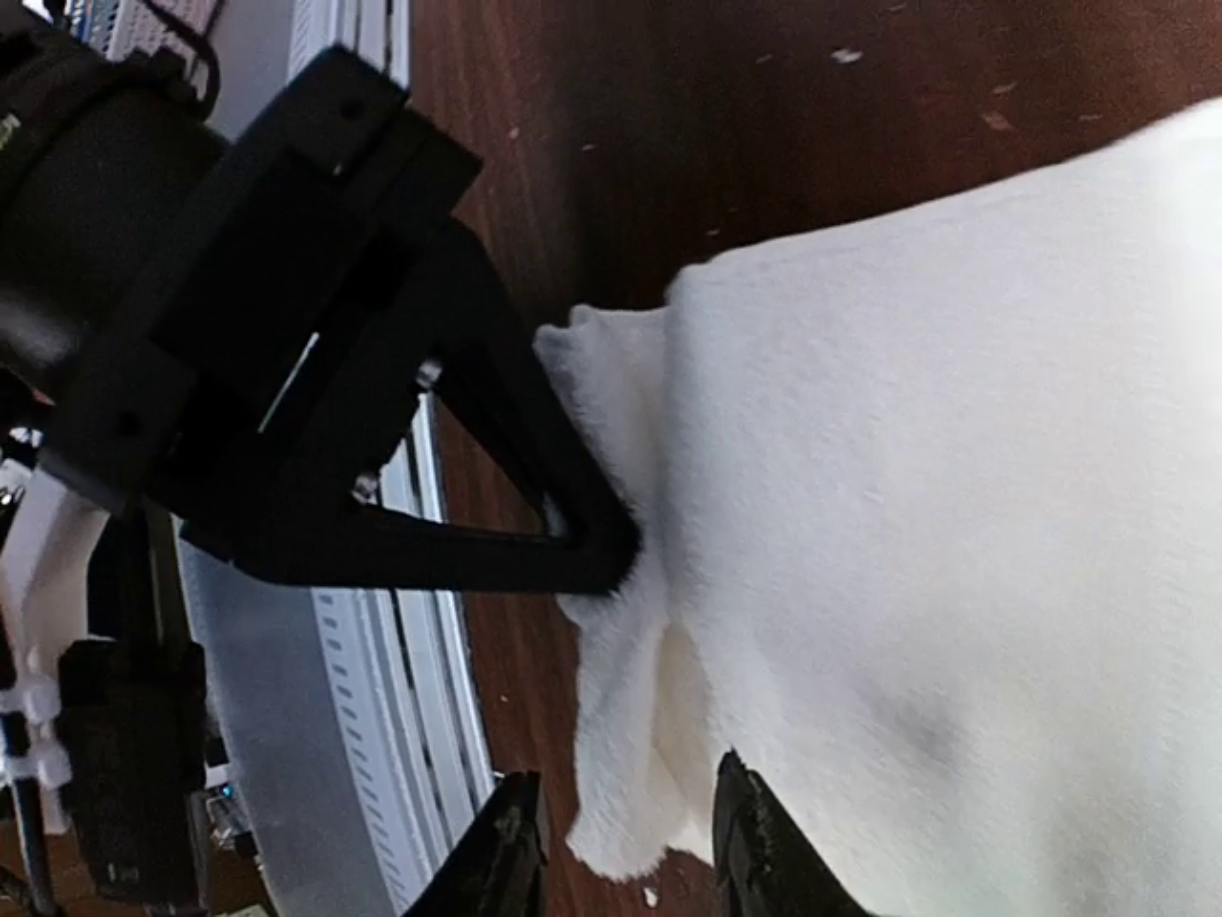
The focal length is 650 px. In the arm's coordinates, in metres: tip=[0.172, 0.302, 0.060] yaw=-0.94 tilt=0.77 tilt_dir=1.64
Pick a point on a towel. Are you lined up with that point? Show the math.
Towel: at (909, 447)
Spot straight below the gripper: (769, 705)
Offset right in the picture ~ 0.028 m
Offset up in the picture ~ 0.054 m
Picture right, in the arm's axes = (cos(yaw), sin(yaw)) = (cos(-0.94), sin(-0.94)) = (0.590, -0.808)
Picture up, in the arm's axes = (-sin(yaw), cos(yaw)) = (0.808, 0.590)
Move = offset right * picture right + offset up * picture up = 0.028 * (0.590, -0.808) + 0.054 * (0.808, 0.590) = (0.060, 0.009) m
Goal = tip + move = (0.172, 0.302) + (0.060, 0.009) = (0.232, 0.311) m
Length of the move = sqrt(0.060**2 + 0.009**2) = 0.061 m
Lined up (within 0.02 m)? 0.061 >= 0.02, so no
